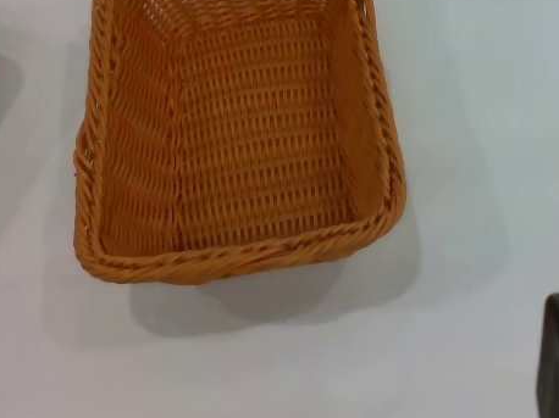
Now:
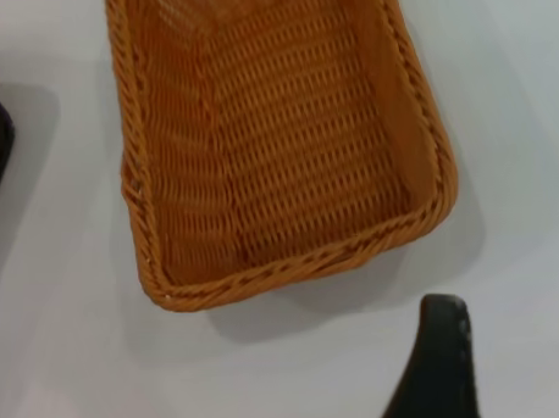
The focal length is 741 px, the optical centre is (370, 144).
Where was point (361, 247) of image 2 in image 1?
[301, 247]
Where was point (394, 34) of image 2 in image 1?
[368, 60]
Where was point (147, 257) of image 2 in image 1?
[85, 224]
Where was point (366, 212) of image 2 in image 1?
[309, 227]
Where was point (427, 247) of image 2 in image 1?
[363, 271]
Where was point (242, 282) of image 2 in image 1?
[176, 261]
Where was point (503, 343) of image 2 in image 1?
[420, 372]
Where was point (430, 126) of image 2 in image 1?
[387, 146]
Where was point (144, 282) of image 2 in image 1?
[78, 246]
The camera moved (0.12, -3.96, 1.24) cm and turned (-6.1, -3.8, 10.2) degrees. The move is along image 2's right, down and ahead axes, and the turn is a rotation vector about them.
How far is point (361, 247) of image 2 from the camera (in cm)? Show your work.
In image 1: (301, 247)
Lens distortion: small
Without the rotation = (301, 247) rotated by (6.1, 3.8, -10.2) degrees = (363, 174)
Shift in y = 174 - 247 = -73 px
Pixels from centre = 174 - 144 = 30 px
Depth = (focal length × move down - pixels from centre × move ahead) / shift = (741 × (-3.96) - 30 × 1.24) / (-73) = (-2934.36 - 37.2) / (-73) = -2971.56 / (-73) = 40.7 cm
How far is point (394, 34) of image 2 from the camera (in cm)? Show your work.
In image 1: (368, 60)
Lens distortion: small
Without the rotation = (368, 60) rotated by (6.1, 3.8, -10.2) degrees = (395, -24)
Shift in y = -24 - 34 = -58 px
Pixels from centre = -24 - 144 = -168 px
Depth = (focal length × move down - pixels from centre × move ahead) / shift = (741 × (-3.96) - (-168) × 1.24) / (-58) = (-2934.36 - (-208.32)) / (-58) = -2726.04 / (-58) = 47.0 cm
